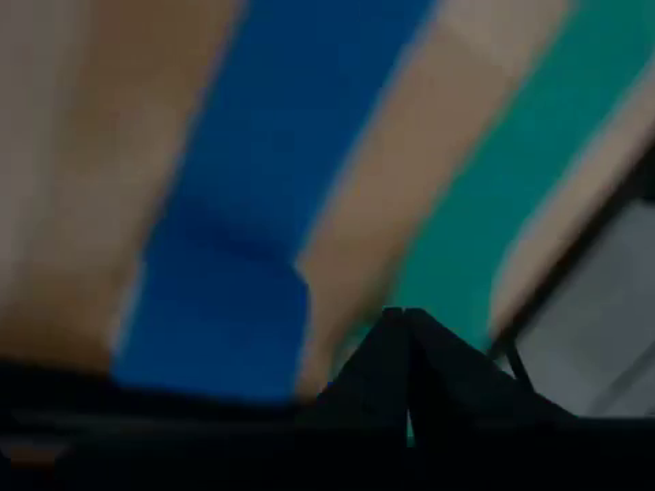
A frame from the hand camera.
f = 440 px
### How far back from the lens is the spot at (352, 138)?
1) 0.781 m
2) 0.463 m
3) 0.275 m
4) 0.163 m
4

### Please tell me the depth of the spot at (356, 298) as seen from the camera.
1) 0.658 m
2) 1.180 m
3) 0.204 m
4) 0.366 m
3

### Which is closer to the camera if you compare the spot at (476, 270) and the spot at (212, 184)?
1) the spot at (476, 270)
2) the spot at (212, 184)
2

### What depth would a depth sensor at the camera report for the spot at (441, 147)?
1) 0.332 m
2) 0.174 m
2

